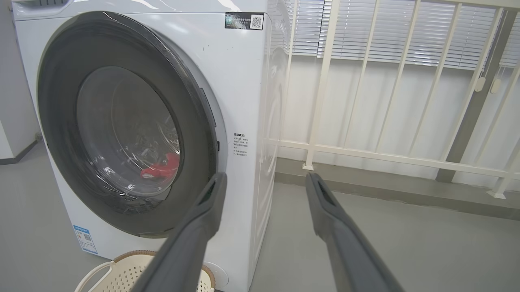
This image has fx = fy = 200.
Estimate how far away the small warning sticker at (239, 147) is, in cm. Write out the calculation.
Actual size: about 4.4 cm
Edge pixels: (239, 156), (241, 134)
Size in pixels = sqrt((241 - 239)^2 + (156 - 134)^2) = 22 px
Distance = focal length * actual size / size in pixels = 200 * 4.4 / 22 = 40.0 cm
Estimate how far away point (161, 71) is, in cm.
33.9
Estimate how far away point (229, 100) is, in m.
0.368
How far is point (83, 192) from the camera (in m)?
0.489
